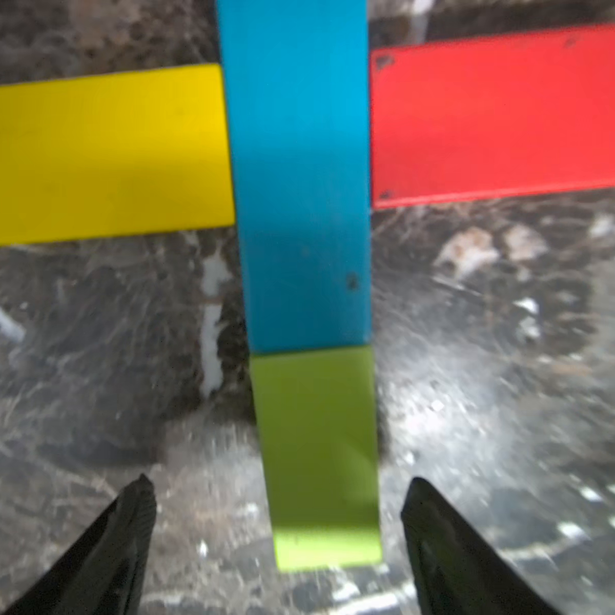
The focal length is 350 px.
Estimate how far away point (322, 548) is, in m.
0.095
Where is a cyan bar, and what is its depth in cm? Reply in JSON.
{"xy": [295, 176], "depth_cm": 7.4}
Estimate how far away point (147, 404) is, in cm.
10.2
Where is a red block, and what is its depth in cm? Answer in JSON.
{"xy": [519, 113], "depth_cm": 7.0}
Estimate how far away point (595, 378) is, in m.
0.099
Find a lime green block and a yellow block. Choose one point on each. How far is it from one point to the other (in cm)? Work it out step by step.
Lime green block: pixel (315, 452), depth ≈ 8.8 cm
Yellow block: pixel (87, 154), depth ≈ 7.3 cm
Difference in the image plane ≈ 8.3 cm
Depth difference = 8.8 - 7.3 = 1.5 cm
Straight-line distance = √(difference in the image plane² + depth difference²) = √(8.3² + 1.5²) = 8.4 cm
